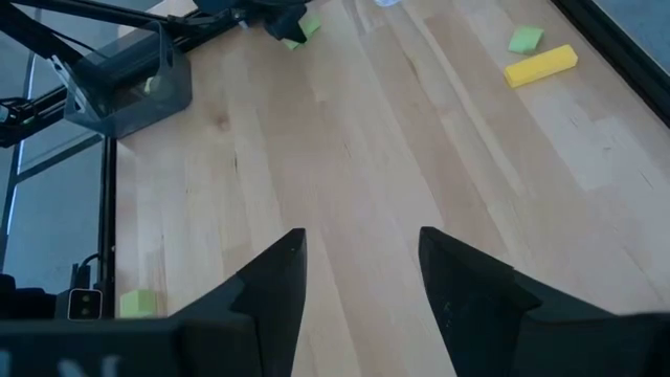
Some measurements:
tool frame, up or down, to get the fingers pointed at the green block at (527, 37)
The gripper should go up.

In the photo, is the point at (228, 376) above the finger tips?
No.

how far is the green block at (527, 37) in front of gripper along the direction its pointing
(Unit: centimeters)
About 36 cm, forward only.

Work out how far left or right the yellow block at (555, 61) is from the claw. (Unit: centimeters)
My estimate is 25 cm to the right.

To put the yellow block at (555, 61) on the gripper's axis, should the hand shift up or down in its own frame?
Move the gripper up.

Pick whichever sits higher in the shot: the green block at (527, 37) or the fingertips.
The green block at (527, 37) is higher in the shot.

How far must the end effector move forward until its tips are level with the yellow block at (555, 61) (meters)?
About 0.32 m, forward only.

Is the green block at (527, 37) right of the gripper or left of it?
The answer is right.

